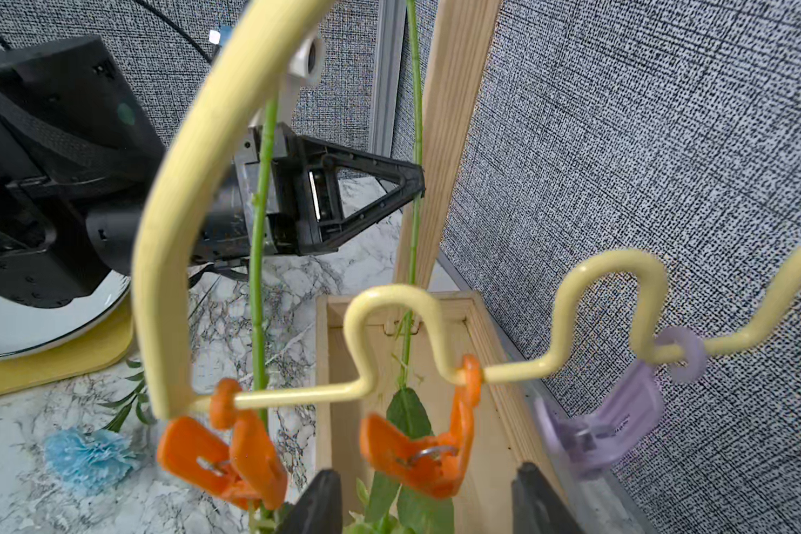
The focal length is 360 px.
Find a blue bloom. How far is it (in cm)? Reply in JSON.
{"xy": [94, 459], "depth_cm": 33.0}
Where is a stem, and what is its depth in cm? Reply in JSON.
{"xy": [418, 148], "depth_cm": 34.5}
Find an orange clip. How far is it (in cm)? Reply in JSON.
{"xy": [249, 461], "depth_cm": 11.6}
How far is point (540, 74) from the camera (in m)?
0.458
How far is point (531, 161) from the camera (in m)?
0.500
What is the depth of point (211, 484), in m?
0.121
